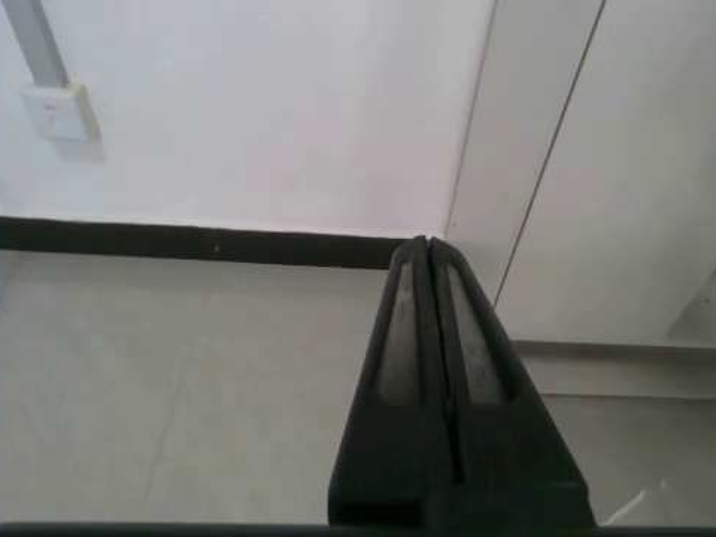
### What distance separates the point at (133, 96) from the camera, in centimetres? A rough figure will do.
The depth is 65 cm.

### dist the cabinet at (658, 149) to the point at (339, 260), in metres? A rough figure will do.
About 0.51 m apart.

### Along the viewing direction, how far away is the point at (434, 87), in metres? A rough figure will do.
It's roughly 0.64 m from the lens.

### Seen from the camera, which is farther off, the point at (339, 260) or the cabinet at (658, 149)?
The point at (339, 260), by depth.

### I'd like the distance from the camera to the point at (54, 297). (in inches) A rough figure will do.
Close to 30 in.

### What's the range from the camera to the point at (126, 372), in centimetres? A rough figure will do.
I'd estimate 68 cm.

